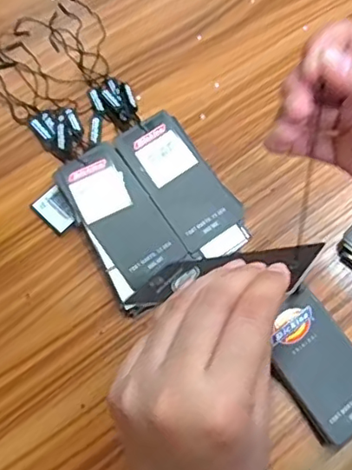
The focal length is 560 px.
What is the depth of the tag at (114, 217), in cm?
42.4
